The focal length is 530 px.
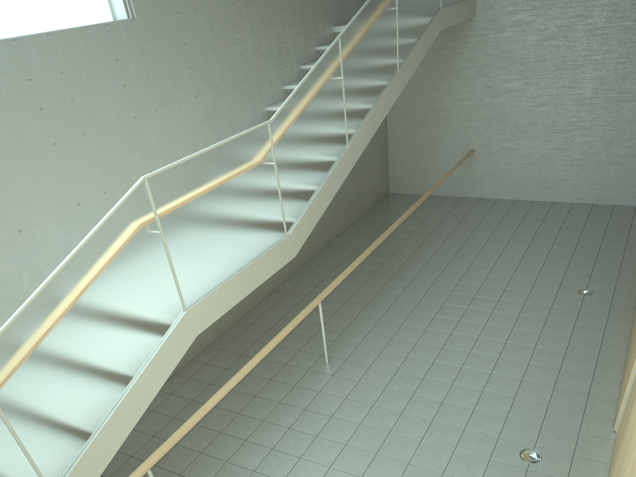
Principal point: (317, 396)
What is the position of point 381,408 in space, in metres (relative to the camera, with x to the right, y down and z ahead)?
(0.66, 0.12, 5.47)

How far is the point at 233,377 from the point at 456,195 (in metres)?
7.40

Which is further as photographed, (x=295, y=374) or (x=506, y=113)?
(x=506, y=113)

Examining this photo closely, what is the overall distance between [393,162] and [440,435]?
23.8 feet

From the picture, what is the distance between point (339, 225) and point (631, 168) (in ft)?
15.7

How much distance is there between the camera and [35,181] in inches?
174

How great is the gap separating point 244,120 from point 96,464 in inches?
191

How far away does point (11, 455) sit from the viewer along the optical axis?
10.2 feet

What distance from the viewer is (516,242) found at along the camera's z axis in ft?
27.0

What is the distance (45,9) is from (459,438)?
502 cm

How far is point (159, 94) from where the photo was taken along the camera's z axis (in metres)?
5.32

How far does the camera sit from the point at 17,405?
3.08 meters

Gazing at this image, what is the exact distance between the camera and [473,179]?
32.2 feet

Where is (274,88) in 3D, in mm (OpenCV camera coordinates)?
(-562, -4012, 6875)

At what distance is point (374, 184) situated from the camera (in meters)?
10.1

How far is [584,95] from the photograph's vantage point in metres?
8.27

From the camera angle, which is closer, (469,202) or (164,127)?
(164,127)

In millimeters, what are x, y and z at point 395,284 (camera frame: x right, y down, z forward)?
(1121, -1607, 7591)

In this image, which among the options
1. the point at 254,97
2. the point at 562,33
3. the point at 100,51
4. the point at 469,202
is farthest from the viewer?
the point at 469,202

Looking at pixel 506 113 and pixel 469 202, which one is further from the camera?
pixel 469 202

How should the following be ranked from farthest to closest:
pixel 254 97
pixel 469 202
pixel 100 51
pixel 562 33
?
pixel 469 202 > pixel 562 33 > pixel 254 97 > pixel 100 51

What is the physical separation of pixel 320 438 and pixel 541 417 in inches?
84.4

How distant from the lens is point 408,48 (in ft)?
21.5
